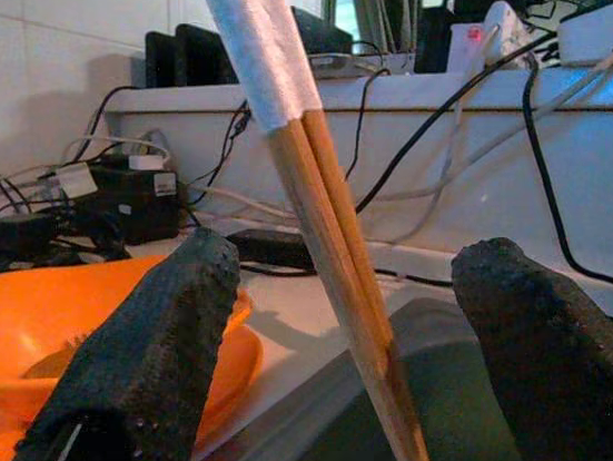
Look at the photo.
distance camera point 567,435
Roughly is fine. Use a full sentence.
The camera is separated from point 567,435 by 0.07 m.

How much more depth does point 208,46 have than the chopsticks located at 320,232? Roughly is fine. Use a full sentence.
Seen from the camera, point 208,46 lies further off than the chopsticks located at 320,232 by about 0.68 m.

point 497,310 vs point 524,146, which is further away
Use a full sentence.
Of point 497,310 and point 524,146, the one sitting further away is point 524,146.

